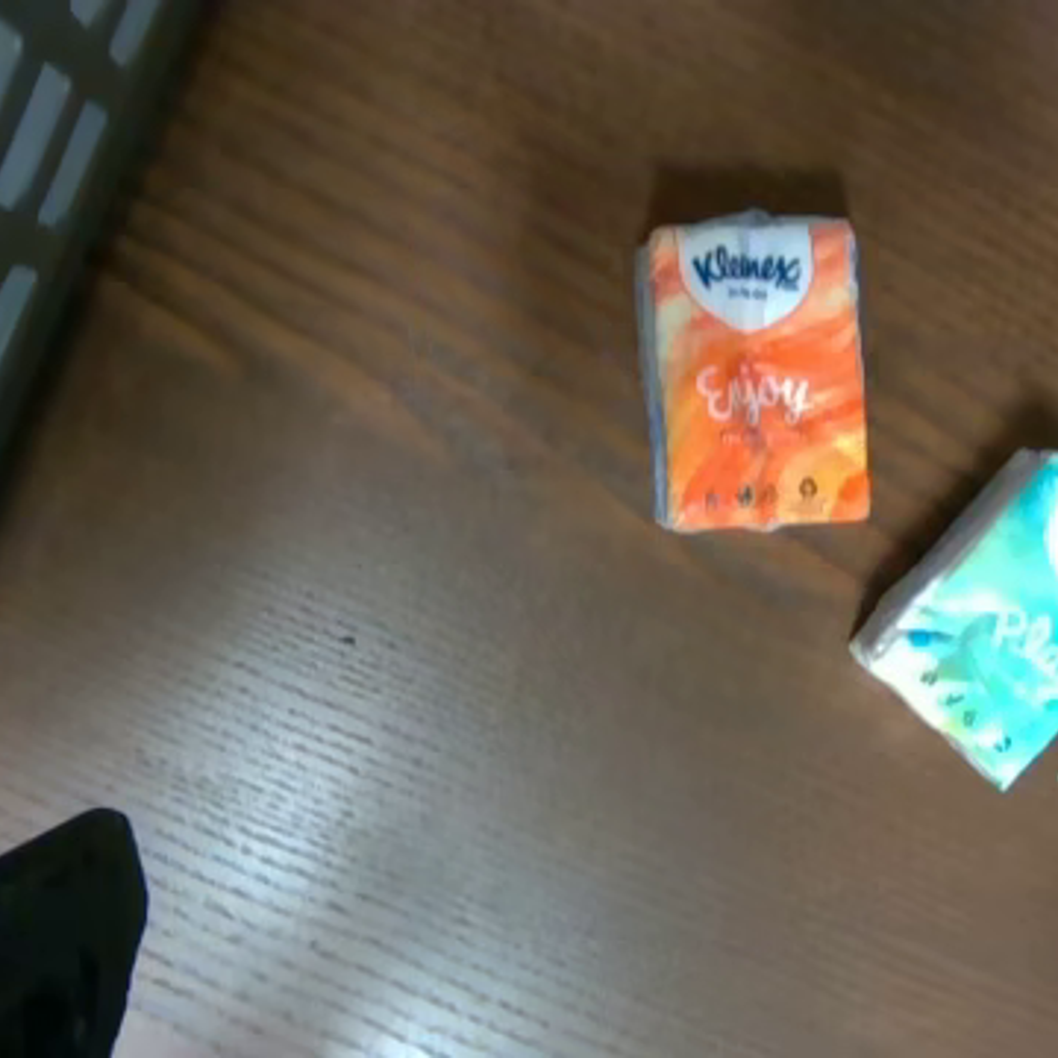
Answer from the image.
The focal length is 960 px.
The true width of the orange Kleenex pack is 53 mm.
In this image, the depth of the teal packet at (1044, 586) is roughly 238 mm.
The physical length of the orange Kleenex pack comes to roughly 75 mm.
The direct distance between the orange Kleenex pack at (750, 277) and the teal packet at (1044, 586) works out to 106 mm.
